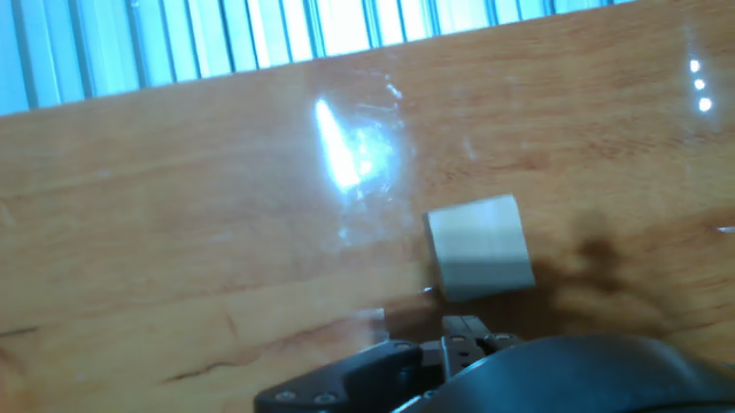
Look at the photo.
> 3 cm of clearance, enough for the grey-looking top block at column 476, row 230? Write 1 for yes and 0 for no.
0
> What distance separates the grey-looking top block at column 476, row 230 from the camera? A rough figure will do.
Approximately 0.34 m
